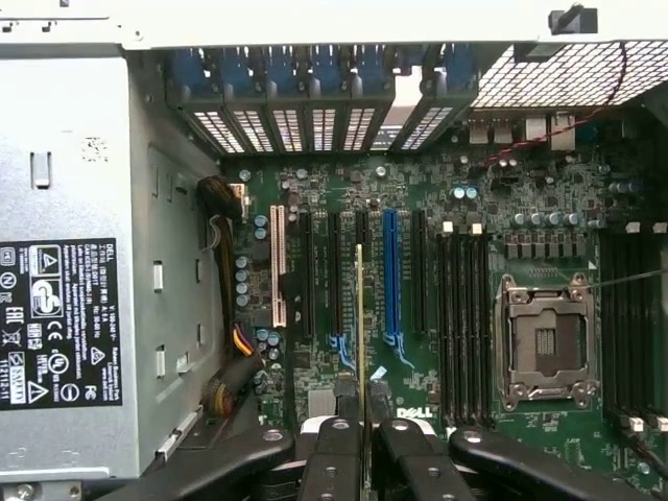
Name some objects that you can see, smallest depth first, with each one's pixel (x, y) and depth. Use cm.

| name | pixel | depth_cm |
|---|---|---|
| silver metal power supply | [111, 324] | 15.6 |
| black cable bundle | [220, 395] | 23.2 |
| black cable bundle | [217, 198] | 23.4 |
| black cable bundle | [634, 442] | 28.9 |
| green computer motherboard | [385, 242] | 29.7 |

